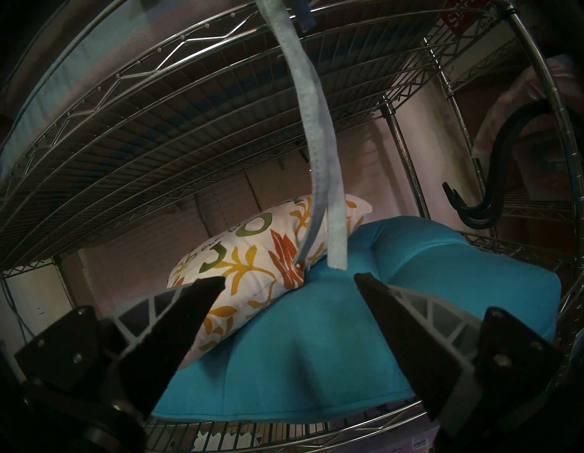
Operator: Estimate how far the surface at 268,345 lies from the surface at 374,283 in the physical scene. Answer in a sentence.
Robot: That's roughly 5.9 inches.
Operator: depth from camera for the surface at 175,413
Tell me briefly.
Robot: Somewhere near 7.8 inches.
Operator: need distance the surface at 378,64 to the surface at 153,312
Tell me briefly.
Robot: Somewhere around 15.4 inches.
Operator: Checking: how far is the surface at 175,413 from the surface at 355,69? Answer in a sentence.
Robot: My estimate is 19.2 inches.
